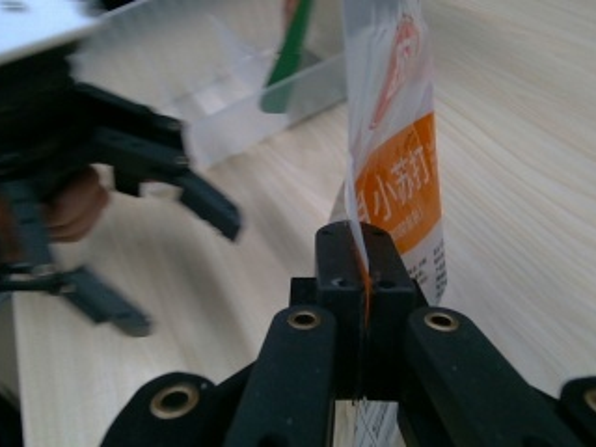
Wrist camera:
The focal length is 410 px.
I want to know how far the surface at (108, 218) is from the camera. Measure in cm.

33.4

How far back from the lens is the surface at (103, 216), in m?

0.336

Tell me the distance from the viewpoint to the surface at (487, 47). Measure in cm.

37.8

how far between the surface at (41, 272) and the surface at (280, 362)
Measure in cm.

14.1

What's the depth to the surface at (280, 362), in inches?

2.4

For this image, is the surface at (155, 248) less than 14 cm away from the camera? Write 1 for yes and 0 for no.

0

